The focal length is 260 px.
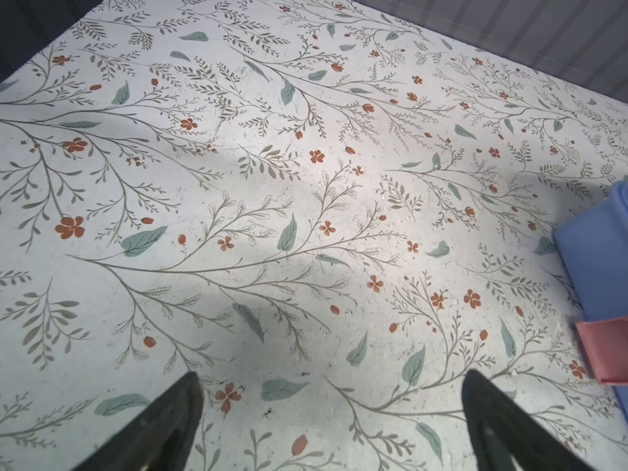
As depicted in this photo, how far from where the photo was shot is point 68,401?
16.7cm

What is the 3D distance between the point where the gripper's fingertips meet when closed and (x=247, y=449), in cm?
11.3

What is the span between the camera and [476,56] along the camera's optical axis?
42.6 cm

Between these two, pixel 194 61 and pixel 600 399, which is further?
pixel 194 61

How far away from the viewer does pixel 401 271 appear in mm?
235

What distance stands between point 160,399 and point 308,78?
33.8 centimetres

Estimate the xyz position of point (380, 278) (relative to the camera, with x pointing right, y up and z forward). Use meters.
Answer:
(0.059, -0.035, 0.228)

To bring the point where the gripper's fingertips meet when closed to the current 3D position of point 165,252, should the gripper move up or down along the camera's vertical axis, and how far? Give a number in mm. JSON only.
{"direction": "up", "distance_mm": 39}

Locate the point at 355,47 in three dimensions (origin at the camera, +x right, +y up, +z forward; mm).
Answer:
(61, 251, 375)

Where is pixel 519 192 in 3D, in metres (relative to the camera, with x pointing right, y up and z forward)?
(0.249, 0.049, 0.303)

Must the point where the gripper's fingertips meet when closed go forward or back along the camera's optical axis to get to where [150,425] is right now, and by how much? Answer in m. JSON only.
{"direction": "back", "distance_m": 0.021}

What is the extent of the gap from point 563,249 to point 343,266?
0.243 meters

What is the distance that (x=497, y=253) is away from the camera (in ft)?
0.852

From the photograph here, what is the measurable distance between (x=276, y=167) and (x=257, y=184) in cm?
2.7

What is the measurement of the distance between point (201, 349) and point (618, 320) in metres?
0.333

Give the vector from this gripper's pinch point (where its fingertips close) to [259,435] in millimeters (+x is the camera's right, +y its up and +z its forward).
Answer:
(-39, -68, 77)

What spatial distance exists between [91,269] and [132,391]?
86mm

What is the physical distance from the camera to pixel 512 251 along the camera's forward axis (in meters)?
0.264

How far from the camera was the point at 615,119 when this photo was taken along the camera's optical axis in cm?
41.6

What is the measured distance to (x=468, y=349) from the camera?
0.697 ft

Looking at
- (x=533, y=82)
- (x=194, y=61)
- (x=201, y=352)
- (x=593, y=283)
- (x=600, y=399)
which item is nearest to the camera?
(x=201, y=352)

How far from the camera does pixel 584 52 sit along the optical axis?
442 mm

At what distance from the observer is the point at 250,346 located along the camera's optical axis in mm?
192

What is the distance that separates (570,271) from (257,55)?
16.51 inches

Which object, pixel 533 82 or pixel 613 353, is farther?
pixel 533 82

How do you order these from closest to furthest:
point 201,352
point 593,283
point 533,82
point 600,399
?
point 201,352
point 600,399
point 593,283
point 533,82

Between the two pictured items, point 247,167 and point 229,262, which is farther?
point 247,167
